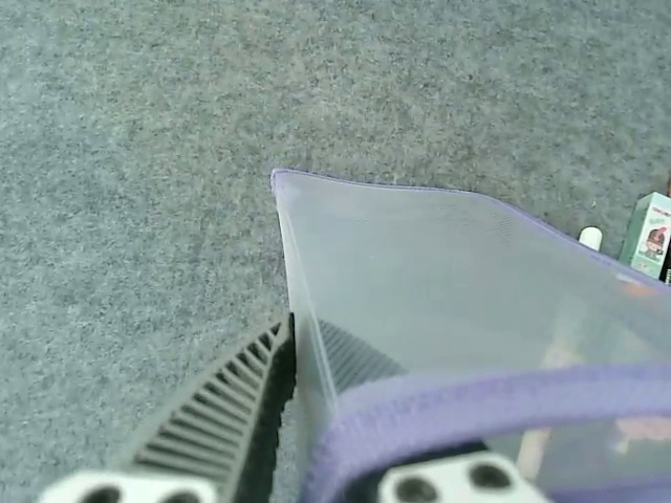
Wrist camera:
How far apart are the surface at 127,171 and the green marker at 652,234 in real space, point to point?
Options: 274 mm | 125 mm | 601 mm
=> 274 mm
the depth at the green marker at 652,234?
Options: 367 mm | 254 mm
=> 254 mm
Estimate depth: the surface at 329,137.
Options: 121 mm | 248 mm
=> 248 mm
how far away is the surface at 24,308 from the camera in this shot
Options: 379 mm | 226 mm
=> 226 mm
Depth estimate for the surface at 127,171, please.
Options: 238 mm | 108 mm
=> 238 mm
